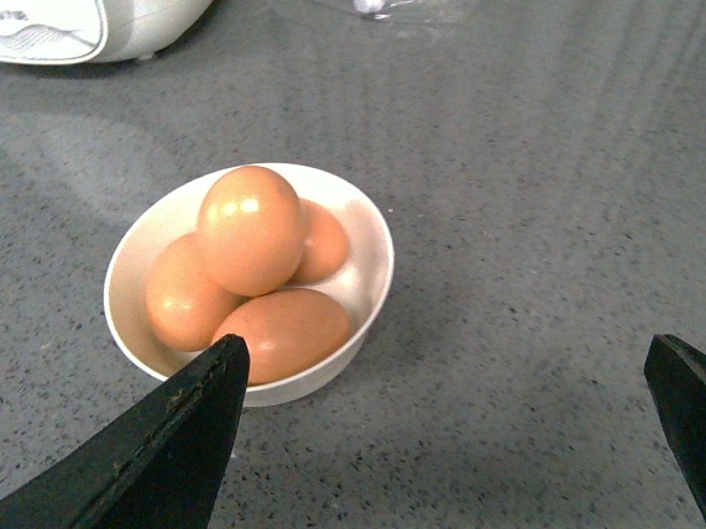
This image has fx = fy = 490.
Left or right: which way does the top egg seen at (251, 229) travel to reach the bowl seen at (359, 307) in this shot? Right
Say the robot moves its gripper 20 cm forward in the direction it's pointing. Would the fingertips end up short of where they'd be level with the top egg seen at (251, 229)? No
